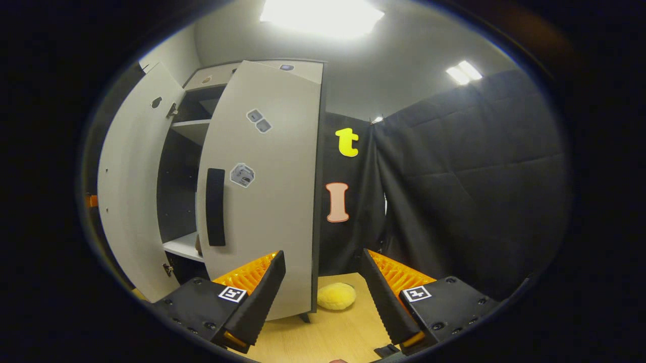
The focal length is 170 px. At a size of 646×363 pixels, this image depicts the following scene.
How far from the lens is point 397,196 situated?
99.7 cm

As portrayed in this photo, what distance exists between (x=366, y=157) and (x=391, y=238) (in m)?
0.746

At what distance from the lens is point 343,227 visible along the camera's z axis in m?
1.138

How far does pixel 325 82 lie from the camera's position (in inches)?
16.21

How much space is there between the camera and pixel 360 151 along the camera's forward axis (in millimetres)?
1256

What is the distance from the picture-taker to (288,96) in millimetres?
343

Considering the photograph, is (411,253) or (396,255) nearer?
(411,253)

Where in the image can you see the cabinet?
[189, 128]

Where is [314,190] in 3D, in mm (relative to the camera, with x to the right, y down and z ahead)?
(-21, 12, 358)

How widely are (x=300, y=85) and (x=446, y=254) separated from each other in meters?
1.024

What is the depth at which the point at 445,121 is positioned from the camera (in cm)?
65.5

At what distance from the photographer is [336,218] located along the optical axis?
1131 millimetres

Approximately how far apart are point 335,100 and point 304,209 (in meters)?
1.357

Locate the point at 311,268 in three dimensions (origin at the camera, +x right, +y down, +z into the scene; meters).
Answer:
(-0.029, 0.223, 0.334)

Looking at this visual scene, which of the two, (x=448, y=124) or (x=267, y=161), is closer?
(x=267, y=161)

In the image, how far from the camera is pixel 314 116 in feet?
1.223

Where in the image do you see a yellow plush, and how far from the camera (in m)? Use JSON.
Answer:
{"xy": [336, 295], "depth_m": 0.537}

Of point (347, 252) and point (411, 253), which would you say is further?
point (347, 252)

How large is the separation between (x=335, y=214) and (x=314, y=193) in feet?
2.655
